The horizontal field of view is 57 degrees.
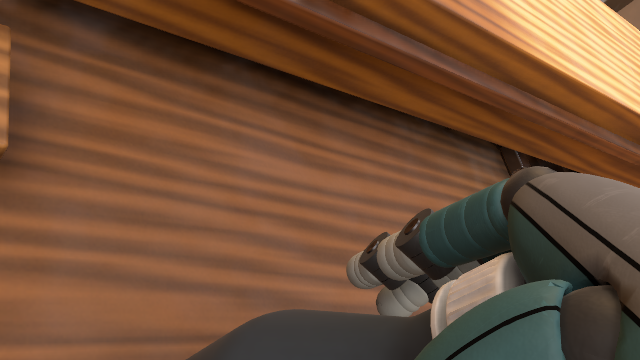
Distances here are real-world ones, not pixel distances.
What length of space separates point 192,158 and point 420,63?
0.154 metres

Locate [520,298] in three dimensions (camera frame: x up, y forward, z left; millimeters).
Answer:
(-15, 78, -26)

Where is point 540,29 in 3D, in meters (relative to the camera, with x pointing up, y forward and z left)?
(0.118, 0.466, -0.173)

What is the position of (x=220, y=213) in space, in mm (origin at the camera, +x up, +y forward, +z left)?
(-17, 309, 52)

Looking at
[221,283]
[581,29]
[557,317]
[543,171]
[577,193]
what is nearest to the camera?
[557,317]

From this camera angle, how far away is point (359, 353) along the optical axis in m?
0.119

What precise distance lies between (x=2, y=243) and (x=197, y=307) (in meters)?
0.086

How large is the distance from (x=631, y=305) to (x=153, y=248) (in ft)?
0.768

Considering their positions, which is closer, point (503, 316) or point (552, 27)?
point (503, 316)

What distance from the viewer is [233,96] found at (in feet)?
1.191

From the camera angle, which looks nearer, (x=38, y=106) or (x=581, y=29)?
(x=38, y=106)

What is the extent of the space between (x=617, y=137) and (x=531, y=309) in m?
0.551

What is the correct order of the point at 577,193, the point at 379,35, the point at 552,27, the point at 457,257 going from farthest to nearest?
the point at 552,27, the point at 379,35, the point at 457,257, the point at 577,193

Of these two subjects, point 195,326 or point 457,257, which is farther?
point 195,326

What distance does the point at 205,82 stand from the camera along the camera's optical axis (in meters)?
0.353

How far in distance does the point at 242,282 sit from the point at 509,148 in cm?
33.3

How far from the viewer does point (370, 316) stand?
130 millimetres

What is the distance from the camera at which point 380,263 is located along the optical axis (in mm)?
163

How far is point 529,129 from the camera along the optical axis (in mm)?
515

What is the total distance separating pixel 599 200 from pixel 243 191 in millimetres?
252

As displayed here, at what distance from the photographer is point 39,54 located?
28.7 cm

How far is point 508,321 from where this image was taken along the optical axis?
0.076 m

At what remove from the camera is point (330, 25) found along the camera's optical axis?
1.057 feet
